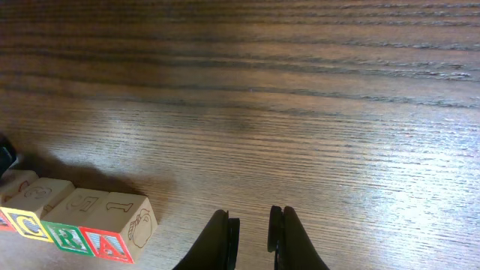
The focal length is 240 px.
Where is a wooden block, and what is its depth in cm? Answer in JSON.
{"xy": [70, 213], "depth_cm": 15.5}
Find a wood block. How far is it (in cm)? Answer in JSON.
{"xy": [17, 179], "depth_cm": 17.2}
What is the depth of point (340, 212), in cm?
13.1
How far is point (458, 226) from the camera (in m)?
0.118
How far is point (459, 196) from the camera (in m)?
0.110
